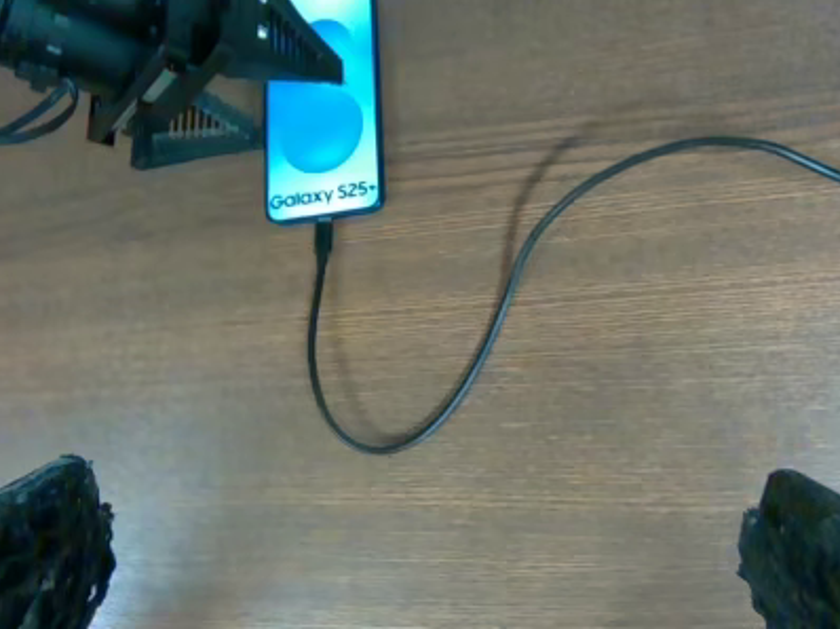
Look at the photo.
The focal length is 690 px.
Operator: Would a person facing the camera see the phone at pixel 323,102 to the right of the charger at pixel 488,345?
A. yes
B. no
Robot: A. yes
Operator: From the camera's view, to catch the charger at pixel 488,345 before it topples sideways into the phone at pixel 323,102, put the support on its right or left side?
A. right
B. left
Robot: B. left
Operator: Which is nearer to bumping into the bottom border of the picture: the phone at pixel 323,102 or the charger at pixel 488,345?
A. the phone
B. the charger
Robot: B. the charger
